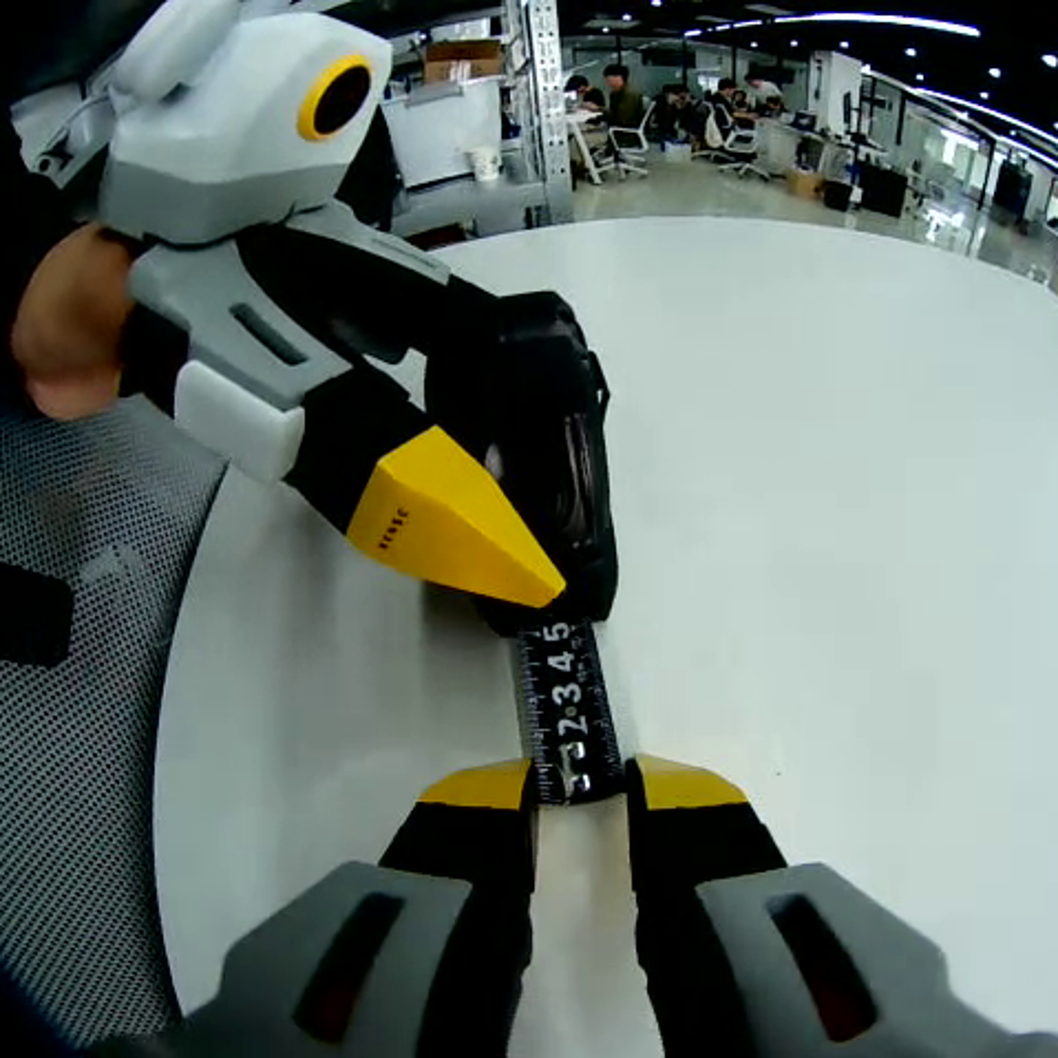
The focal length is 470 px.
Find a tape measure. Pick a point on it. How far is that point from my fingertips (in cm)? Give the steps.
Where the fingertips would meet: at (583, 753), depth ≈ 12.5 cm
Tape measure: at (564, 710), depth ≈ 12.4 cm
Ahead = object depth - fingertip depth = 12.4 - 12.5 = -0.1 cm
Right of the fingertips ≈ -0.5 cm
Down from the fingertips ≈ -1.5 cm
Total distance = √(ahead² + right² + down²) = √((-0.1)² + (-0.5)² + (-1.5)²) = 1.6 cm
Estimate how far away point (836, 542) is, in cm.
16.2
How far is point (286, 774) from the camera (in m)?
0.126
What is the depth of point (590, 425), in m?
0.116
